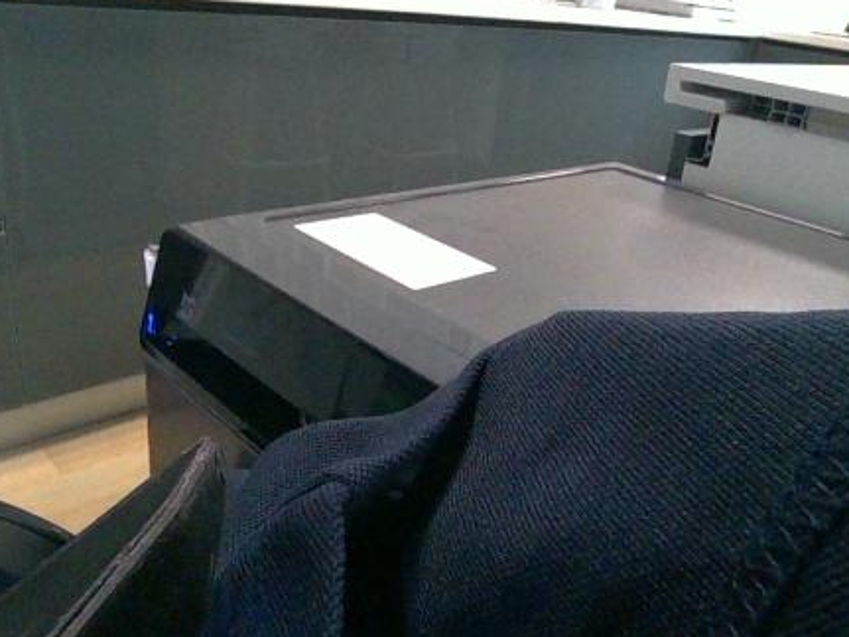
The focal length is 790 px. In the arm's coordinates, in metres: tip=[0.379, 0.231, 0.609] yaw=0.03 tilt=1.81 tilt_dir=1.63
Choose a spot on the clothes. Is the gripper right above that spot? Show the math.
Clothes: at (682, 539)
Spot straight below the gripper: (525, 450)
Gap right in the image ~ 0.010 m
Gap up in the image ~ -0.030 m
Image right, in the arm's axes = (cos(yaw), sin(yaw)) = (cos(0.03), sin(0.03)) = (1.000, 0.030)
Image up, in the arm's axes = (-sin(yaw), cos(yaw)) = (-0.030, 1.000)
Move = gap right * image right + gap up * image up = 0.010 * (1.000, 0.030) + (-0.030) * (-0.030, 1.000) = (0.011, -0.030) m
New position = tip + move = (0.379, 0.231) + (0.011, -0.030) = (0.390, 0.201) m
Length of the move = sqrt(0.011**2 + (-0.030)**2) = 0.032 m
Lined up (within 0.02 m)? 0.032 >= 0.02, so no
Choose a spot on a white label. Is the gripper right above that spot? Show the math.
White label: at (392, 251)
Spot straight below the gripper: (525, 450)
Gap right in the image ~ -0.046 m
Gap up in the image ~ 0.412 m
Image right, in the arm's axes = (cos(yaw), sin(yaw)) = (cos(0.03), sin(0.03)) = (1.000, 0.030)
Image up, in the arm's axes = (-sin(yaw), cos(yaw)) = (-0.030, 1.000)
Move = gap right * image right + gap up * image up = -0.046 * (1.000, 0.030) + 0.412 * (-0.030, 1.000) = (-0.058, 0.411) m
New position = tip + move = (0.379, 0.231) + (-0.058, 0.411) = (0.321, 0.642) m
Length of the move = sqrt((-0.058)**2 + 0.411**2) = 0.415 m
Lined up (within 0.02 m)? 0.415 >= 0.02, so no
